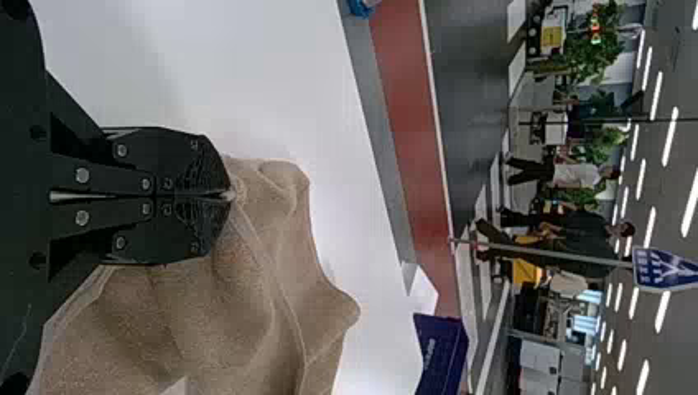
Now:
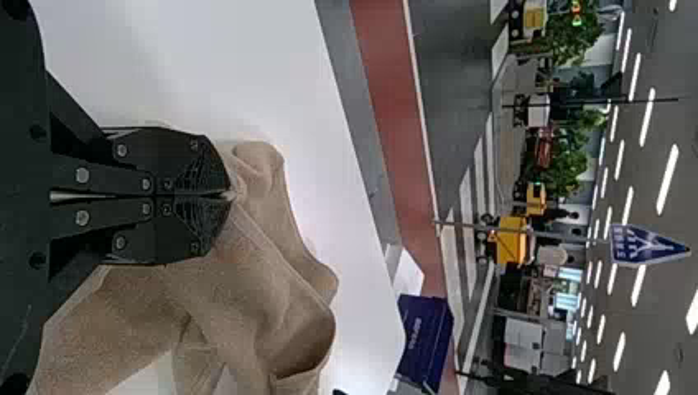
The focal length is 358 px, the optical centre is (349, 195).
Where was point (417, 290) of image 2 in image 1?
[431, 309]
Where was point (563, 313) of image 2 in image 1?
[582, 336]
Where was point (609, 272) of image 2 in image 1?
[631, 296]
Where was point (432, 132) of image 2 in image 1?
[448, 149]
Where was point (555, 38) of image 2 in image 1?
[573, 56]
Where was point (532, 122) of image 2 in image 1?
[549, 140]
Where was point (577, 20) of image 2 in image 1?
[596, 38]
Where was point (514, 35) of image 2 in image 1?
[531, 53]
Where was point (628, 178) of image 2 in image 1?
[650, 198]
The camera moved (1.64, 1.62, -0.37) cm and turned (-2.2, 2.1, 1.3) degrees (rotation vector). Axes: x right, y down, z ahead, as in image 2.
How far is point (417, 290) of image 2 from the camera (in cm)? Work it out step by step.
In image 1: (431, 309)
Lens distortion: small
With the camera's turn undone = (431, 309) rotated by (2.2, -2.1, -1.3) degrees = (419, 292)
Disparity in x = 419 - 417 = 2 px, too small to triangulate
Estimated depth: about 277.0 cm
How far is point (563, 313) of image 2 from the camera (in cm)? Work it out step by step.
In image 1: (582, 336)
Lens distortion: small
With the camera's turn undone = (582, 336) rotated by (2.2, -2.1, -1.3) degrees = (564, 312)
Disparity in x = 564 - 563 = 1 px, too small to triangulate
Estimated depth: about 804.0 cm
